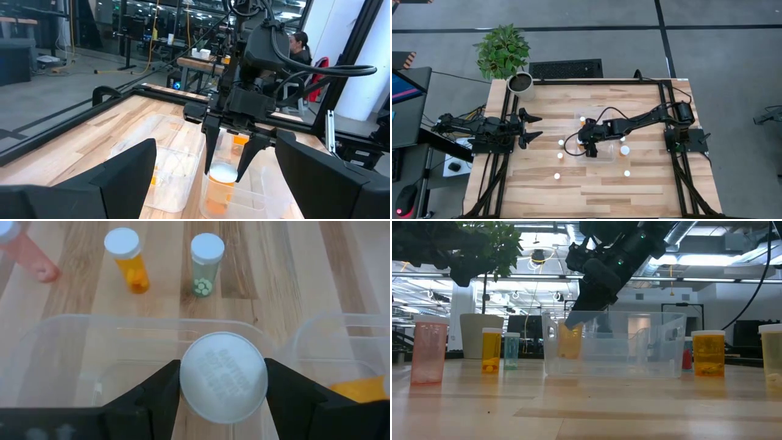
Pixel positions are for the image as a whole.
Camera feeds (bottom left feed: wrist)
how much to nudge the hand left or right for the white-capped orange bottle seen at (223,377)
right 0.3 centimeters
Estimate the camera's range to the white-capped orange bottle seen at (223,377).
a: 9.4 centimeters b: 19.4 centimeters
a
